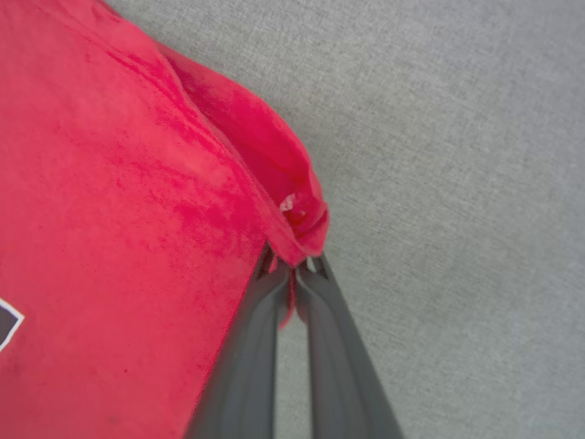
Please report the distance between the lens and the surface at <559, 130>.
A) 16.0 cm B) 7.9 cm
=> A
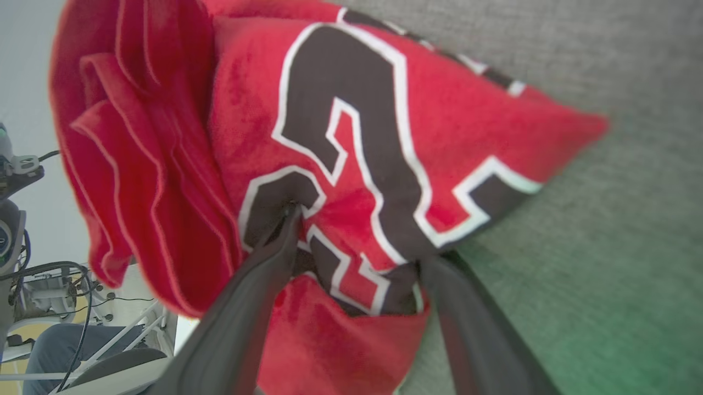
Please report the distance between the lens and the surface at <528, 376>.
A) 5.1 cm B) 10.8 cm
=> A
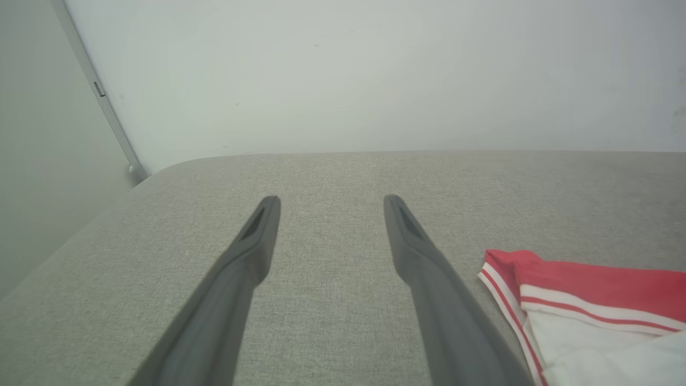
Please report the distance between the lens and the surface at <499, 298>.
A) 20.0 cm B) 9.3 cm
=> A
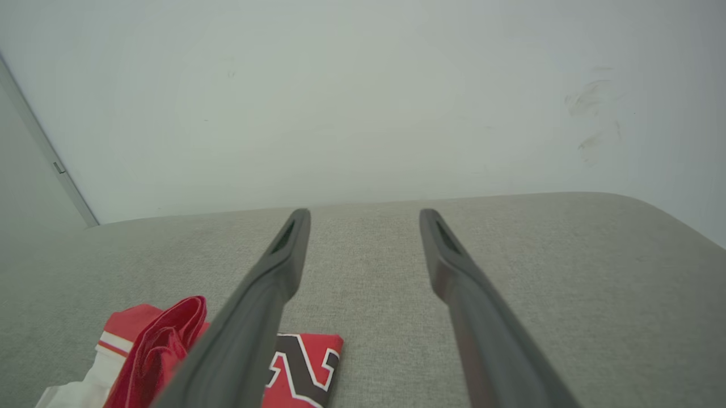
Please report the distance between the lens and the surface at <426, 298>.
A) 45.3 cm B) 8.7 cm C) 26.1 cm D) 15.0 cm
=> C
